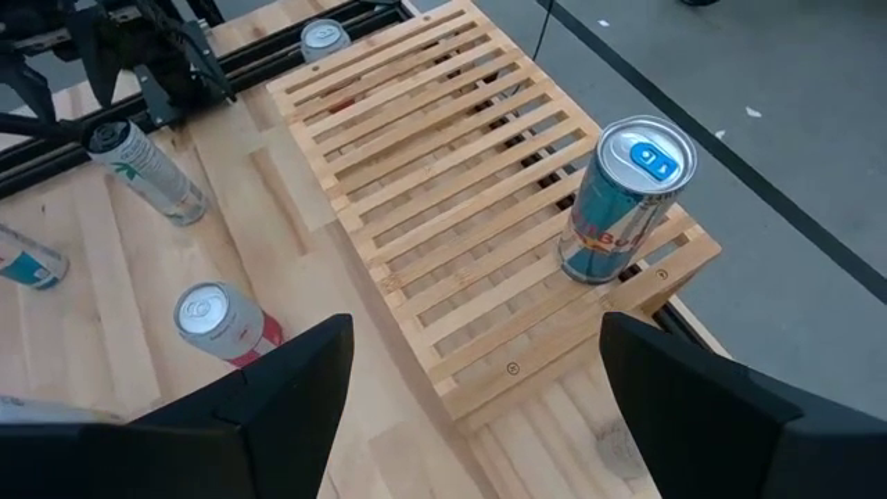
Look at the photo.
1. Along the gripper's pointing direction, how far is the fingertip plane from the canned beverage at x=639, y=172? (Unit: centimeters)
Approximately 14.4 cm.
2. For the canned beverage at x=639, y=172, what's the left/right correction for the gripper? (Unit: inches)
That's 3.8 in to the right.
